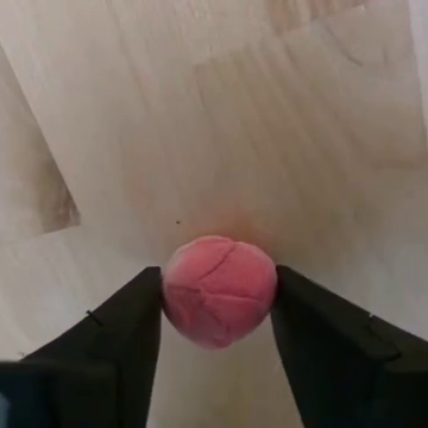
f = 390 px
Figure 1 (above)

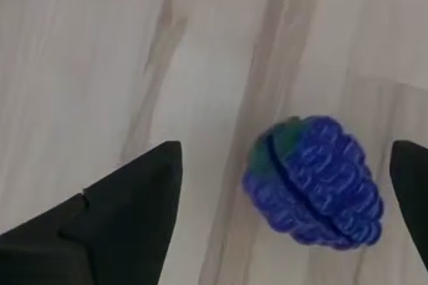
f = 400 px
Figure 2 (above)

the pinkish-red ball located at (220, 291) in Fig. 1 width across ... 1.1 inches
